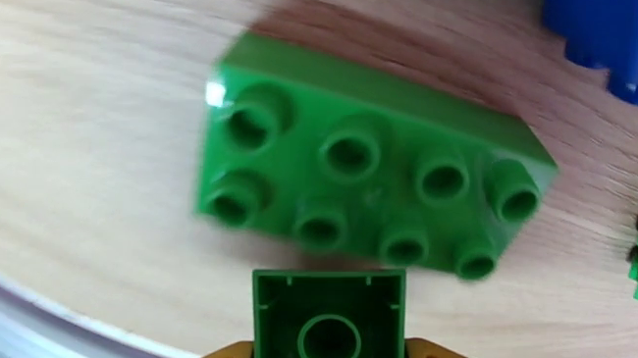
1. The long green brick less wide than 20 millimetres? Return a boolean.
false
2. How much distance separates the camera from the table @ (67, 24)? In mm, please. Tell me briefly.
74 millimetres or so.
